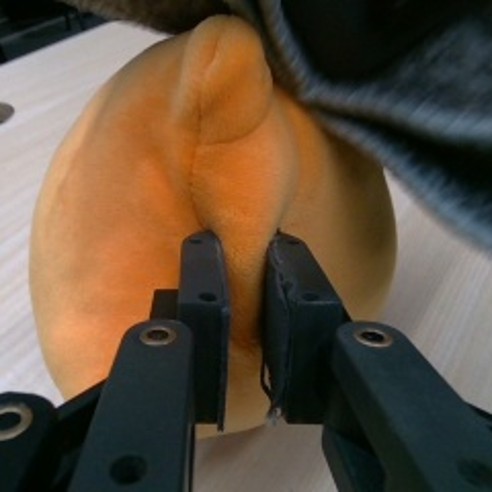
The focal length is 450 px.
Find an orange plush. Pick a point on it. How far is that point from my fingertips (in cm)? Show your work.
Where the fingertips would meet: at (242, 254), depth ≈ 11.2 cm
Orange plush: at (195, 152), depth ≈ 9.3 cm
Ahead = object depth - fingertip depth = 9.3 - 11.2 = -1.9 cm
Right of the fingertips ≈ -1.1 cm
Down from the fingertips ≈ -2.1 cm
Distance = sqrt(ahead^2 + right^2 + down^2) = sqrt((-1.9)^2 + (-1.1)^2 + (-2.1)^2) = 3.0 cm
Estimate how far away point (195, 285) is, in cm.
7.9
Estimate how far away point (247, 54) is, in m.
0.104
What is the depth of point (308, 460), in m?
0.167
